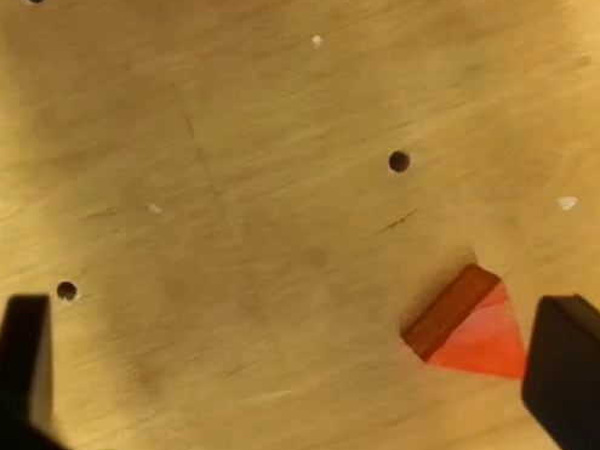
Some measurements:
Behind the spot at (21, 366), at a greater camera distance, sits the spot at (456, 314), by 27 centimeters.
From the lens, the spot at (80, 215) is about 39 centimeters away.
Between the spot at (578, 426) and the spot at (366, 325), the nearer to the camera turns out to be the spot at (578, 426).
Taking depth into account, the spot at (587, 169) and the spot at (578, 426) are 29 centimeters apart.
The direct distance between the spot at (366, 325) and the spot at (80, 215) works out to 14 centimeters.
